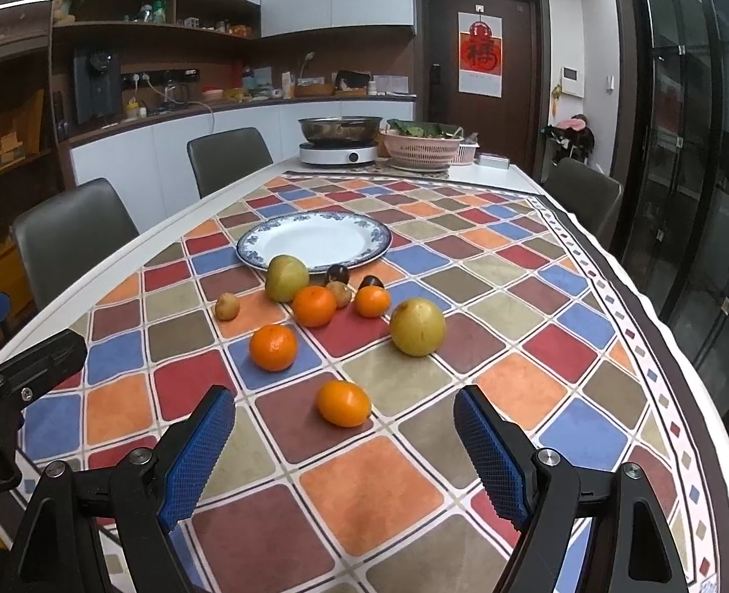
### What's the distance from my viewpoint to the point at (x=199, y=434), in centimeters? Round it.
8 cm

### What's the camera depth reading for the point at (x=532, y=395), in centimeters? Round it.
24 cm

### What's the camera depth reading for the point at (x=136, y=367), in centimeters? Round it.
25 cm

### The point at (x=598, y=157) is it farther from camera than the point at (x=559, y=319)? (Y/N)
Y

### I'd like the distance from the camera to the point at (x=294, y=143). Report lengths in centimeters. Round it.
201 cm

